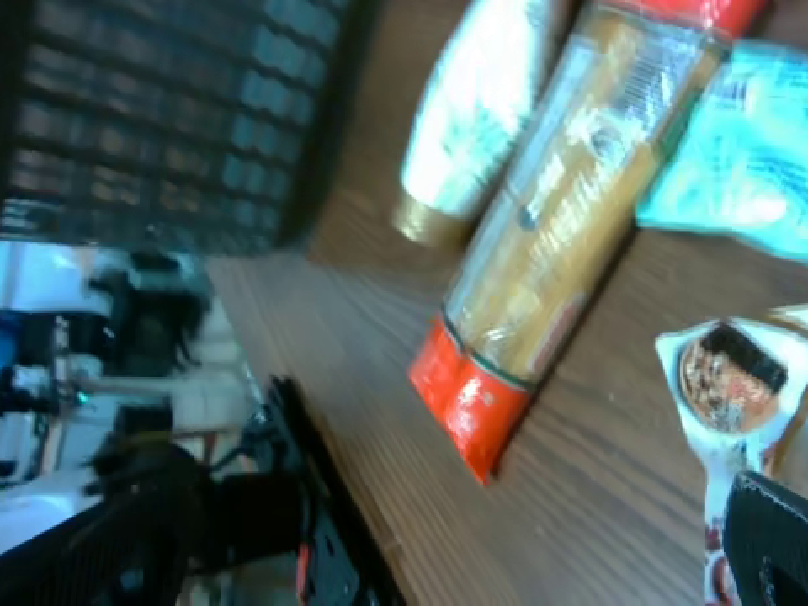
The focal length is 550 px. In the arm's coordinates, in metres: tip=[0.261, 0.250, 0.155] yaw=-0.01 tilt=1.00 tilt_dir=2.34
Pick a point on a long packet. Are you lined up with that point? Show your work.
Long packet: pixel (643, 53)
Going straight down, the gripper lands at: (773, 461)
Error right in the image ≈ -0.030 m
Error up in the image ≈ 0.175 m
Image right, in the arm's axes = (cos(yaw), sin(yaw)) = (cos(-0.01), sin(-0.01)) = (1.000, -0.010)
Image up, in the arm's axes = (-sin(yaw), cos(yaw)) = (0.010, 1.000)
Move = error right * image right + error up * image up = -0.030 * (1.000, -0.010) + 0.175 * (0.010, 1.000) = (-0.028, 0.175) m
Goal = tip + move = (0.261, 0.250) + (-0.028, 0.175) = (0.233, 0.425) m
Distance to move = sqrt((-0.028)^2 + 0.175^2) = 0.177 m
Lined up (within 0.02 m)? 0.177 >= 0.02, so no
